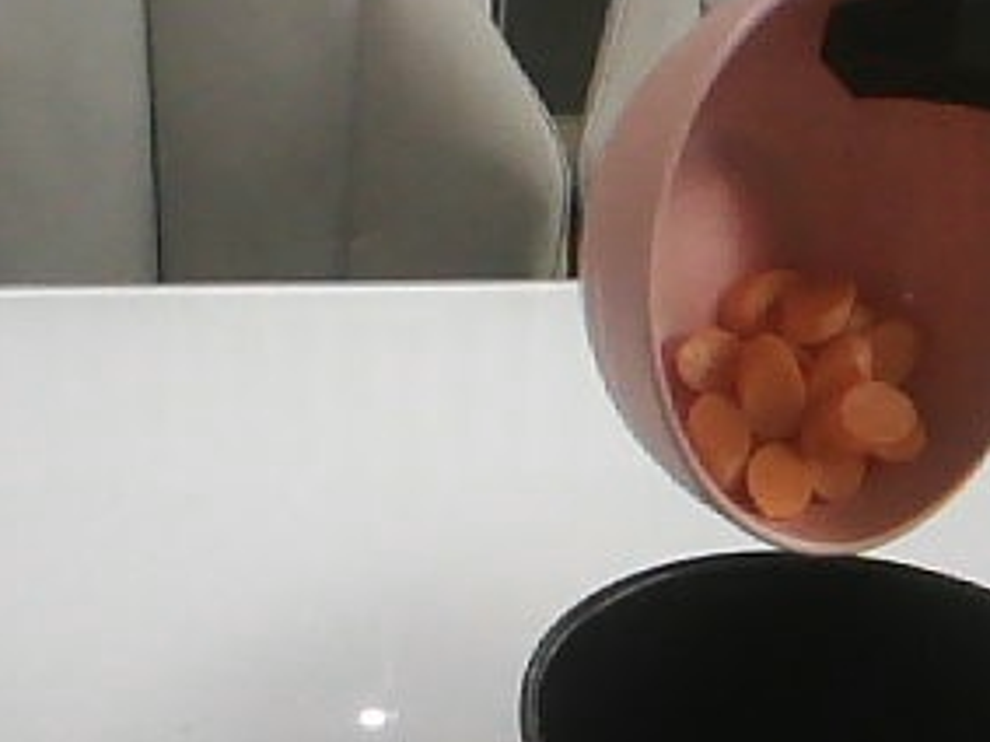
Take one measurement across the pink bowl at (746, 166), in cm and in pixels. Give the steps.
Actual size ≈ 12.5 cm
Edges: (691, 31), (962, 481)
Size in pixels = √((962 - 691)² + (481 - 31)²) = 525 px
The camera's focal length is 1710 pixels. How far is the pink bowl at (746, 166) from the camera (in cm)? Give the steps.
Distance = focal length × actual size / size in pixels = 1710 × 12.5 / 525 = 40.7 cm
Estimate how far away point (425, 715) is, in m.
0.57
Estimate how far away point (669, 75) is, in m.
0.36
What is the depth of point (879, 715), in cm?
50.9
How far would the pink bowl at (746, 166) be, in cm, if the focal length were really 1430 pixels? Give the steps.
Distance = focal length × actual size / size in pixels = 1430 × 12.5 / 525 = 34.0 cm
